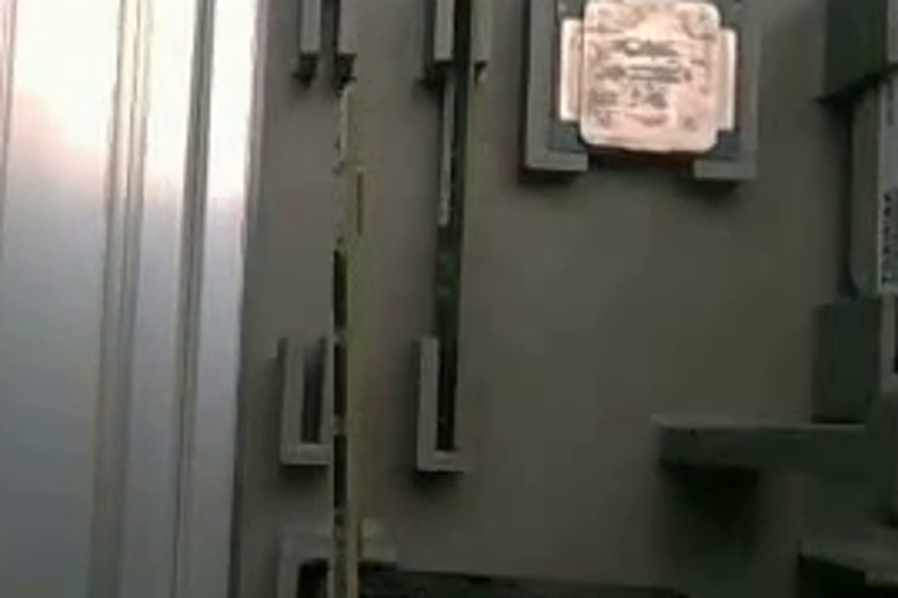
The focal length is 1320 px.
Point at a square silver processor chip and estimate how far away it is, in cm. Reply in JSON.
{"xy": [659, 55], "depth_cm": 36.5}
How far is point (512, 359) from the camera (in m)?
0.37
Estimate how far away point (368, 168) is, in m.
0.38
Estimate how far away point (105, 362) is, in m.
0.38
